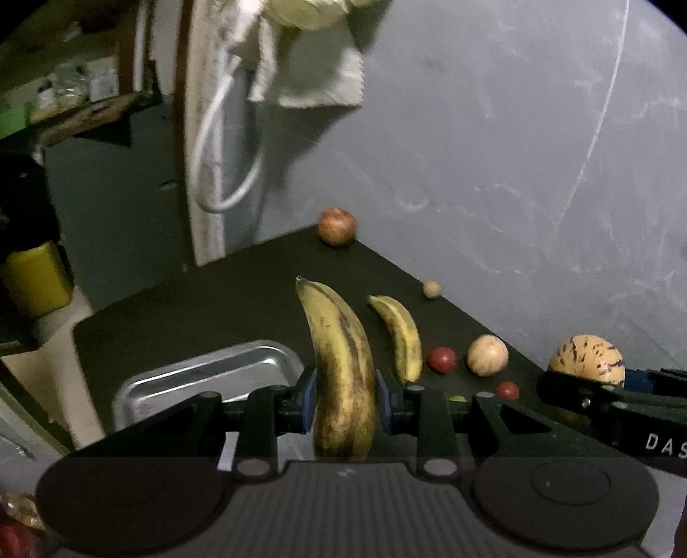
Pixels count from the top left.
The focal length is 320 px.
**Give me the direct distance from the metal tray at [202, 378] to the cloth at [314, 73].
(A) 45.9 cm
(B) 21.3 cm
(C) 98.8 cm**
(A)

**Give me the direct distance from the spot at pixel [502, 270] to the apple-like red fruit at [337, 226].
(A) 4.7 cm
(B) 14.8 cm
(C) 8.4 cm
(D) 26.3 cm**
(D)

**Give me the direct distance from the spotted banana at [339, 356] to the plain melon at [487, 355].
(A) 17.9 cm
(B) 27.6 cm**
(B)

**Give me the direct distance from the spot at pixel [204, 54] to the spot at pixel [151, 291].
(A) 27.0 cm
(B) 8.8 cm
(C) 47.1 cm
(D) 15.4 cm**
(C)

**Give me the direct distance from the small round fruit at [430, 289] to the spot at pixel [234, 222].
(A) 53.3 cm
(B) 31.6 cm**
(A)

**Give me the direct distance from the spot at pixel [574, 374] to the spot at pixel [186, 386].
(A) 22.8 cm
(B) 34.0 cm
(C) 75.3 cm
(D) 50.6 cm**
(B)

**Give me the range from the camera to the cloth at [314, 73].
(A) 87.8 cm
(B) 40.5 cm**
(B)

